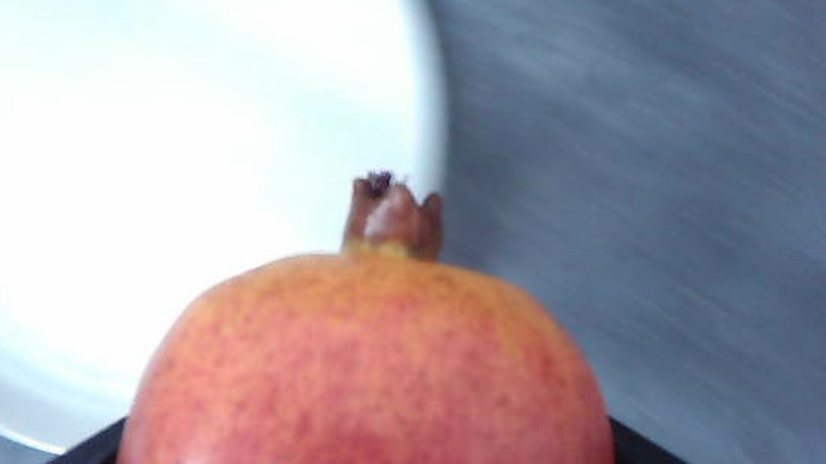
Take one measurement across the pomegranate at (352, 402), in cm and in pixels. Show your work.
Real span ≈ 6.8 cm
Edges: (135, 402), (602, 402)
Apparent span = 602 − 135 = 467 px
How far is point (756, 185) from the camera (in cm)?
19.0
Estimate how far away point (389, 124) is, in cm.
20.7
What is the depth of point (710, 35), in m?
0.191
